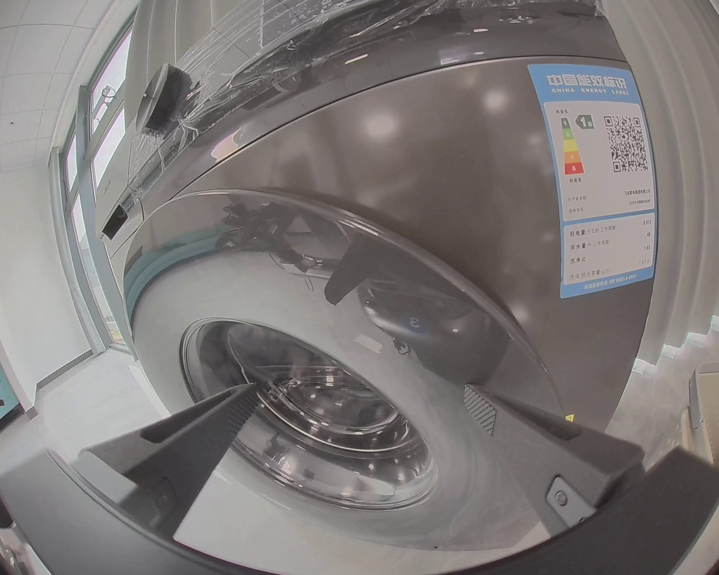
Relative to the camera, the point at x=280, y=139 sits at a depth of 10.1 centimetres.
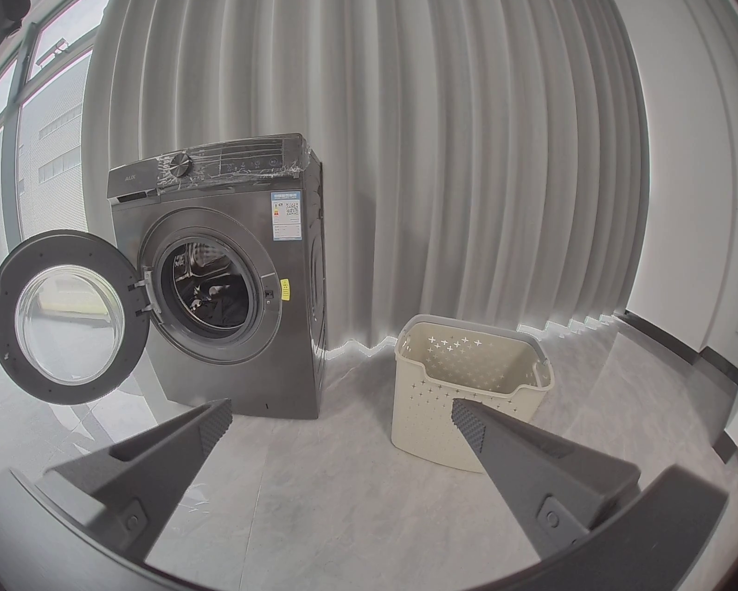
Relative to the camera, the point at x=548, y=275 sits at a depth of 115.3 centimetres.
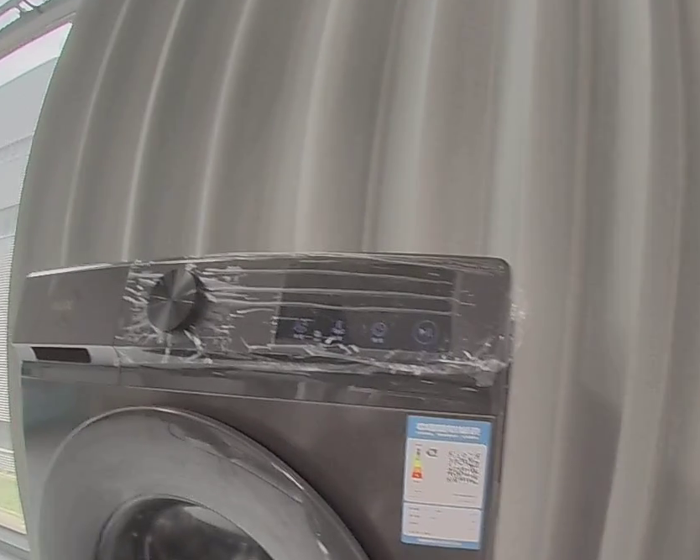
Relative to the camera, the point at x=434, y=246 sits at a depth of 80.7 centimetres.
